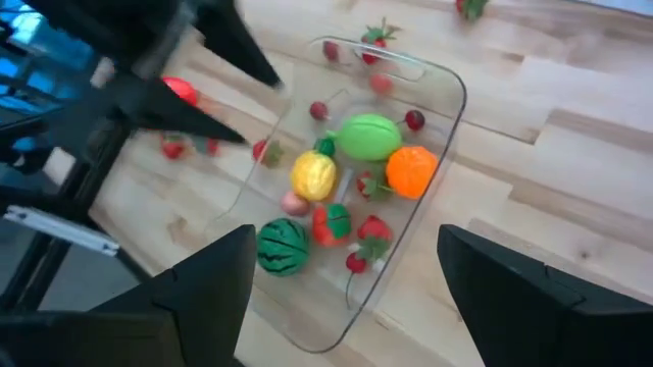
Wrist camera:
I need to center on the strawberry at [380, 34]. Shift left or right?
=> From the hand's current position, the strawberry at [380, 34] is to the right.
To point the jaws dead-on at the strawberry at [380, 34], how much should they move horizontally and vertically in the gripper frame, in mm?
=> To line the gripper up with the strawberry at [380, 34] in its own frame, it should move 54 mm right and 83 mm up.
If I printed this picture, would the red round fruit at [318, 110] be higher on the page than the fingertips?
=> Yes.
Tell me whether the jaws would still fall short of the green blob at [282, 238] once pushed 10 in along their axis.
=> no
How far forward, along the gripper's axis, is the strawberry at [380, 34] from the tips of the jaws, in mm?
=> Along where the gripper points, the separation between its tips and the strawberry at [380, 34] is 327 mm.
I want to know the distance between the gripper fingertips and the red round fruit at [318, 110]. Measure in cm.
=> The distance from the fingertips to the red round fruit at [318, 110] is 31.9 cm.
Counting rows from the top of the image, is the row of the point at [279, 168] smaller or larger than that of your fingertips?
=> The row number is smaller for the point at [279, 168].
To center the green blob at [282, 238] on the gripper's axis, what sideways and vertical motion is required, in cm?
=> To center the green blob at [282, 238] on the tool axis, the gripper moves 5.4 cm left and 11.7 cm down.
